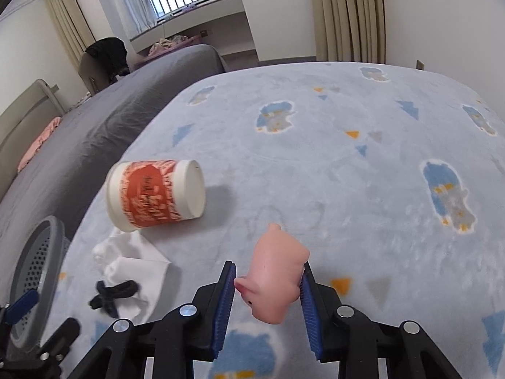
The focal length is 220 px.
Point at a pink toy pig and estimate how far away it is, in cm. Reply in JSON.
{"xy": [276, 279], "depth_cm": 10.1}
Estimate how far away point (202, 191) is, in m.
0.211
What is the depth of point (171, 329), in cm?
6.3
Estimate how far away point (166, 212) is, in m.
0.176
